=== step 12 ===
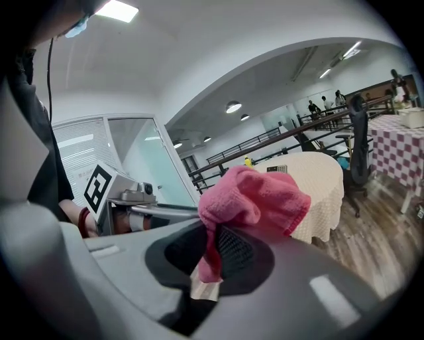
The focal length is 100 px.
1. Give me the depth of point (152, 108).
Its depth is about 2.01m.
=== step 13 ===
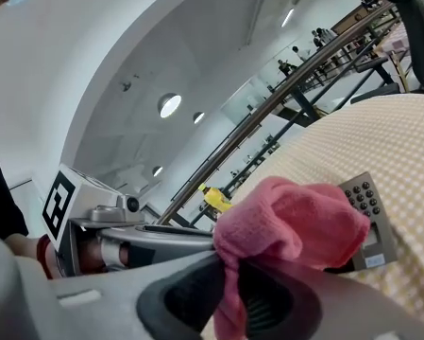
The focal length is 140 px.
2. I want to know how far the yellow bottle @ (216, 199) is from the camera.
Close to 0.65m.
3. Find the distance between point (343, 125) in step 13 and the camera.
Roughly 0.41m from the viewpoint.
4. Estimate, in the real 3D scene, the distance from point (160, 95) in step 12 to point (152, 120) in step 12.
Roughly 0.76m in a straight line.
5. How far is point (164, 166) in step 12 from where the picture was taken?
Around 2.25m.
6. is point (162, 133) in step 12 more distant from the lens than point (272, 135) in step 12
No.
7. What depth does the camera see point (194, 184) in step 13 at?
It's 1.25m away.
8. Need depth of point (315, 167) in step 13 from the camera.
Approximately 0.42m.
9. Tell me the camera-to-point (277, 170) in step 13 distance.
I'd estimate 0.65m.
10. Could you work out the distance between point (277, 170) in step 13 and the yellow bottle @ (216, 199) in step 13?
About 0.33m apart.
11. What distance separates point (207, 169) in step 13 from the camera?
Looks like 1.20m.
